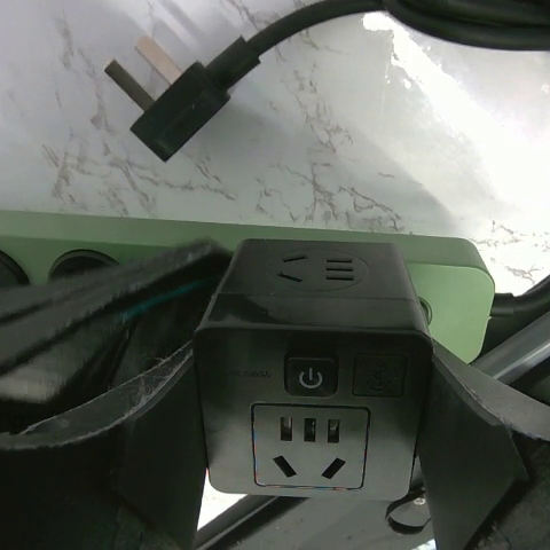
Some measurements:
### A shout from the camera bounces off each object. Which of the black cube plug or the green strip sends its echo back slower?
The green strip.

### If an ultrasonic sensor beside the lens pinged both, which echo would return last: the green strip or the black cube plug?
The green strip.

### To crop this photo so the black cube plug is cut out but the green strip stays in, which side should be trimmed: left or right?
Right.

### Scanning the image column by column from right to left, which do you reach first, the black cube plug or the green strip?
The black cube plug.

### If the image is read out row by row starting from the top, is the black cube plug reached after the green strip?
Yes.

